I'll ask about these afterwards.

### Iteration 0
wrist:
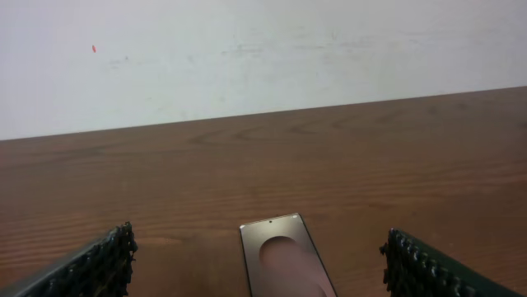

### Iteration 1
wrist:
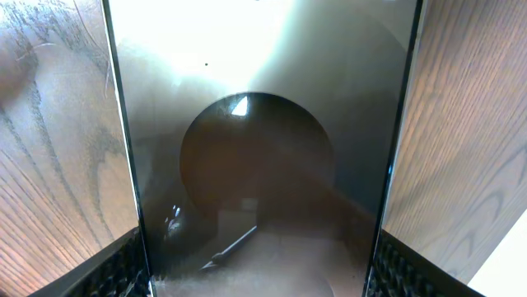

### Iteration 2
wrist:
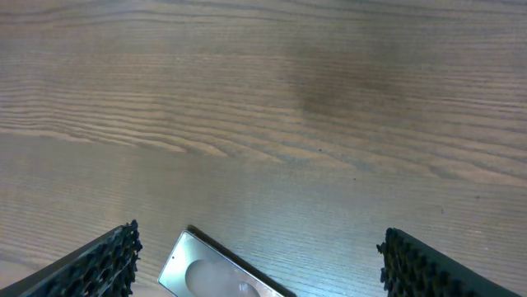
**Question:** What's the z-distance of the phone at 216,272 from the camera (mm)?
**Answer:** 326 mm.

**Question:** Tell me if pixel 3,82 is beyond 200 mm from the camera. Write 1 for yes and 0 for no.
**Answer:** 1

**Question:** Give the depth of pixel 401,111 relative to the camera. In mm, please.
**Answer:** 313 mm.

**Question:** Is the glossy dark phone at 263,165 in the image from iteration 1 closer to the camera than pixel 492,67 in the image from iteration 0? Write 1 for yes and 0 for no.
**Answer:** 1

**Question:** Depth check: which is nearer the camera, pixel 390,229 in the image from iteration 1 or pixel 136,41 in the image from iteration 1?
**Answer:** Pixel 136,41 in the image from iteration 1.

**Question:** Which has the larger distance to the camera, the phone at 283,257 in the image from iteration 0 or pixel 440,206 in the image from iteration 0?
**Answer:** Pixel 440,206 in the image from iteration 0.

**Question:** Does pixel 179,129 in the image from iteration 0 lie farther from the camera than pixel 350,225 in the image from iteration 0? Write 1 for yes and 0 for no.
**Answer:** 1

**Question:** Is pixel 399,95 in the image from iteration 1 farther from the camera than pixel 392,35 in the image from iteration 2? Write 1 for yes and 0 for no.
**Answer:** 0

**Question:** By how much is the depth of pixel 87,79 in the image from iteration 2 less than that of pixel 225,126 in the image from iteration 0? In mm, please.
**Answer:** 155 mm.

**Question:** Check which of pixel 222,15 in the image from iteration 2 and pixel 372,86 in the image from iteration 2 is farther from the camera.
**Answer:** Pixel 222,15 in the image from iteration 2.

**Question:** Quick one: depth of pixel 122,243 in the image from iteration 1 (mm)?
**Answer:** 77 mm.

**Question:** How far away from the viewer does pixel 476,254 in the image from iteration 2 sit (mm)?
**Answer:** 277 mm.

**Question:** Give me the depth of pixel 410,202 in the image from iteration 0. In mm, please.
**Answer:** 353 mm.

